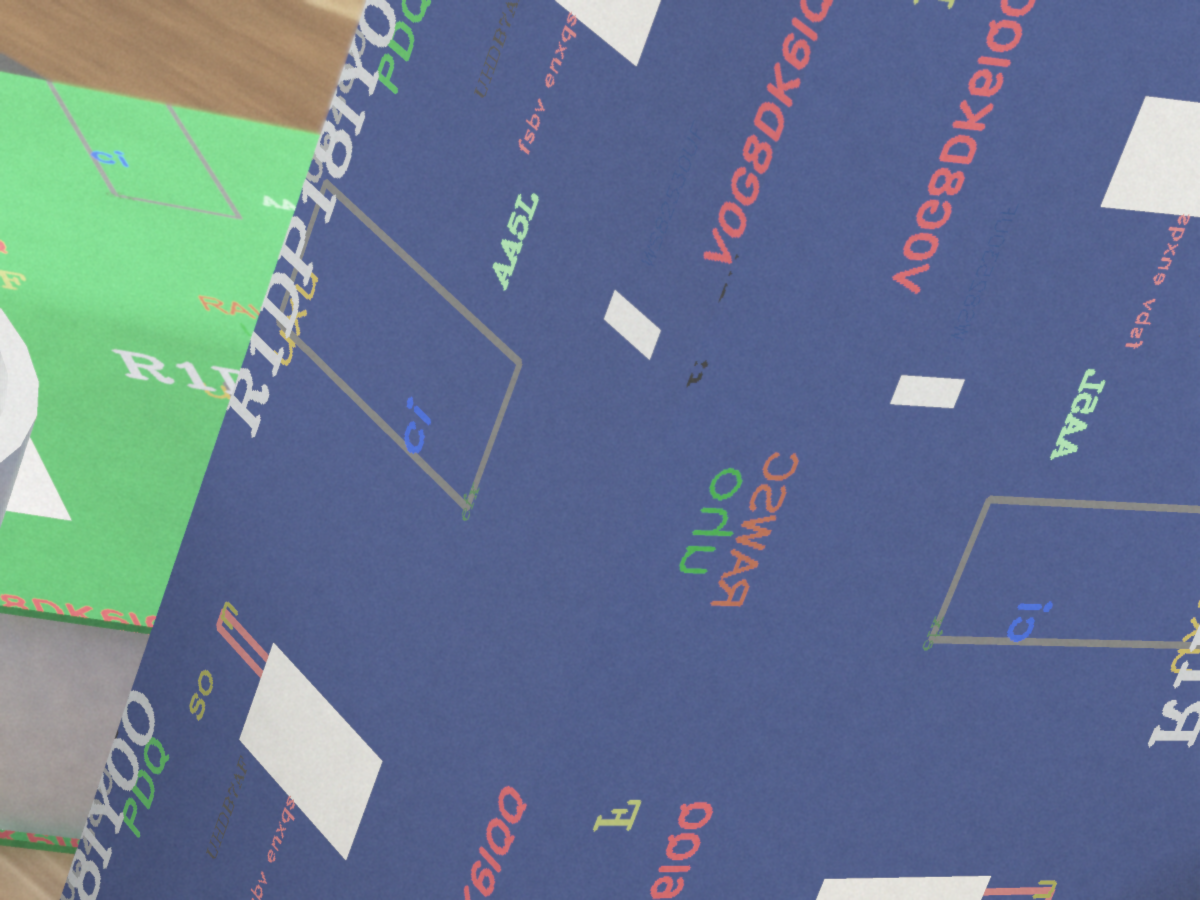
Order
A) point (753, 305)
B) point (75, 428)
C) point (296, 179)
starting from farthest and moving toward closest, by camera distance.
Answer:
point (296, 179) → point (75, 428) → point (753, 305)

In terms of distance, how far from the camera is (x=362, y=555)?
434mm

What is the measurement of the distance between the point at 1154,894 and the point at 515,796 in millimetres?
84

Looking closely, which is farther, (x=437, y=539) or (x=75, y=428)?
(x=75, y=428)

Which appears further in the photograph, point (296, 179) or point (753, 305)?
point (296, 179)

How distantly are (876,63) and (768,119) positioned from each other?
0.033 feet

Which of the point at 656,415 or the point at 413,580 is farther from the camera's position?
the point at 413,580

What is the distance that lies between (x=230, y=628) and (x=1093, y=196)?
0.096 metres

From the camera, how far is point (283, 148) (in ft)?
2.320

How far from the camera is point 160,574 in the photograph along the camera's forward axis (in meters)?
0.557

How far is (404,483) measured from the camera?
429 mm

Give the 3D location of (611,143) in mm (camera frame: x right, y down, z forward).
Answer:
(1, -27, 407)

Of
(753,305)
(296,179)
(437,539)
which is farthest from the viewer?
(296,179)

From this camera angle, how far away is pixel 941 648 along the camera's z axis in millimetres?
431

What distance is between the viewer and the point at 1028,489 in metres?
0.427

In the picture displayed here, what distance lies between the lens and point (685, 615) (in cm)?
41.1

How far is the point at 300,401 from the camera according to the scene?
443mm

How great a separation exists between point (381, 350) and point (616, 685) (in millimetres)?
43

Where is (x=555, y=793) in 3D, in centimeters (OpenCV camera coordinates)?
(-0.4, 3.0, 41.3)

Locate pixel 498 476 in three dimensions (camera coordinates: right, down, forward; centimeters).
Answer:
(-0.9, 0.2, 41.8)

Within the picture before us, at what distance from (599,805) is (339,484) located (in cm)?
4.2

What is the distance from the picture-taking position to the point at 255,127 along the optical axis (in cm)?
71.1

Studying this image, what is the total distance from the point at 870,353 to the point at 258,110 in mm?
2386
